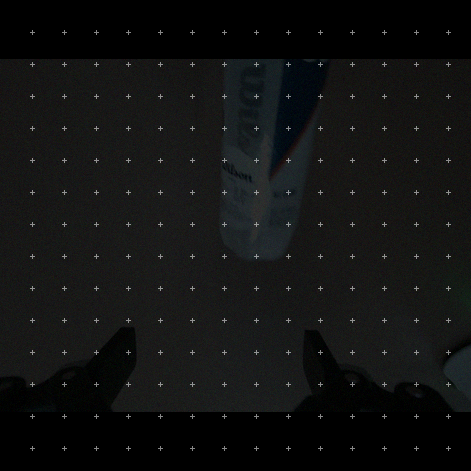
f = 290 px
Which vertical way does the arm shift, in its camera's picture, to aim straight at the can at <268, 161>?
up
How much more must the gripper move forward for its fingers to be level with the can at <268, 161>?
5.1 cm
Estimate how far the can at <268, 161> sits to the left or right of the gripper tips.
right: 3.2 cm
